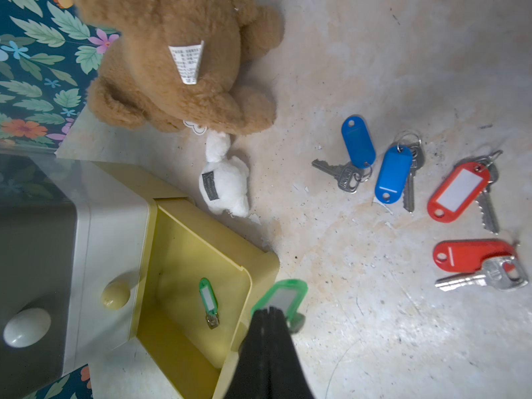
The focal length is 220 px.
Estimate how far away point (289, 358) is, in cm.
6.7
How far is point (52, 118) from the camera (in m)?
0.611
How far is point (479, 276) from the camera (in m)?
0.169
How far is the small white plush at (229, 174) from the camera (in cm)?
26.5
